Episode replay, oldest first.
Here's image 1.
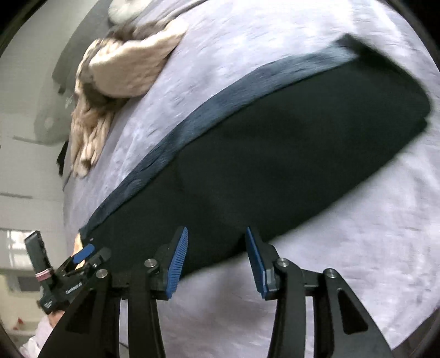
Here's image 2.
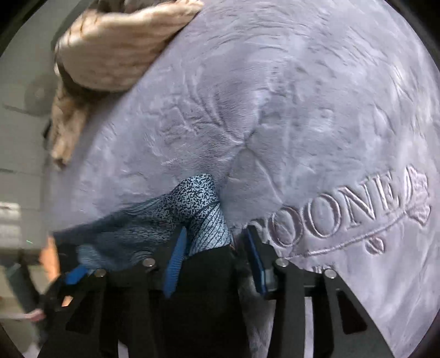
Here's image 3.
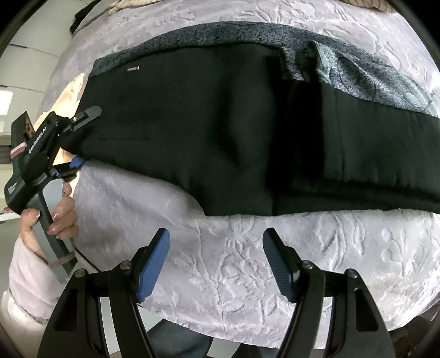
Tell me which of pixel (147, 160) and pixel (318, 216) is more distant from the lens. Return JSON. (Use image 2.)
{"result": "pixel (147, 160)"}
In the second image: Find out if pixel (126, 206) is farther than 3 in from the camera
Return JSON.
{"result": true}
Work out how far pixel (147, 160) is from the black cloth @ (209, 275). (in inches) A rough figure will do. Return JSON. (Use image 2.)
{"result_in": 4}
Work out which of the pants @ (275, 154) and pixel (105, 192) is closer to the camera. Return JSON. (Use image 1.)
{"result": "pants @ (275, 154)"}
